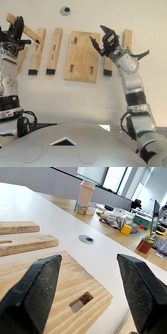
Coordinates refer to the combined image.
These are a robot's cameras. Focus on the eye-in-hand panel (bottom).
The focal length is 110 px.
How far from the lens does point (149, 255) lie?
0.459 meters

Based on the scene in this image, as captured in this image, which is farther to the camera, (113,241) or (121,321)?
(113,241)

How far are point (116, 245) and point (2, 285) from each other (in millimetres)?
360

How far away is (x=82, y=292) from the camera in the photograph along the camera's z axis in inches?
6.07

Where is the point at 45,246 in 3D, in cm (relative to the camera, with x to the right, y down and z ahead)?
(-9.4, -0.9, 26.2)

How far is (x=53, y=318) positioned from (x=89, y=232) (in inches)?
14.28

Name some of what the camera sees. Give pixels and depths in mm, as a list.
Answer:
- legs [12, 245]: 209 mm
- grey disc [86, 239]: 377 mm

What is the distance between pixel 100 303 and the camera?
14.7 centimetres

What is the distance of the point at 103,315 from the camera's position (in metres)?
0.159

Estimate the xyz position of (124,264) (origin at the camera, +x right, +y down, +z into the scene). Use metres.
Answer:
(0.034, 0.011, 0.084)

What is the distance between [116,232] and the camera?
59.7 centimetres

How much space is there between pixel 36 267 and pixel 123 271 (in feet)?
0.219

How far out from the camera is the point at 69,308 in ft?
0.426

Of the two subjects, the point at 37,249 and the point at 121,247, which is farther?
the point at 121,247

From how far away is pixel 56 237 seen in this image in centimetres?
33.3

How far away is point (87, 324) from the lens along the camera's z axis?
0.123 m

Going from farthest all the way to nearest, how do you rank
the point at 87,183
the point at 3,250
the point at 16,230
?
the point at 87,183
the point at 16,230
the point at 3,250
